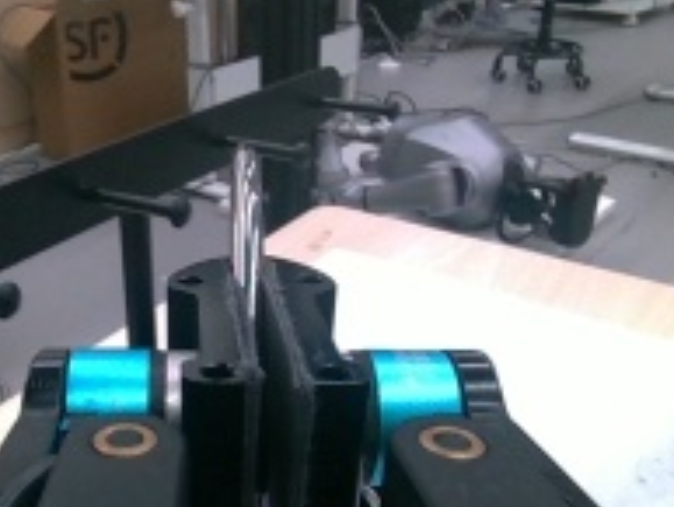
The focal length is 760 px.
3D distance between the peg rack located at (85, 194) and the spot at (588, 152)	2.67 m
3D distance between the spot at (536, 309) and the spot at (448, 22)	3.71 m
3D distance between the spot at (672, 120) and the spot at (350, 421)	3.22 m
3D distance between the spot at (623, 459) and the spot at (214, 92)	1.95 m
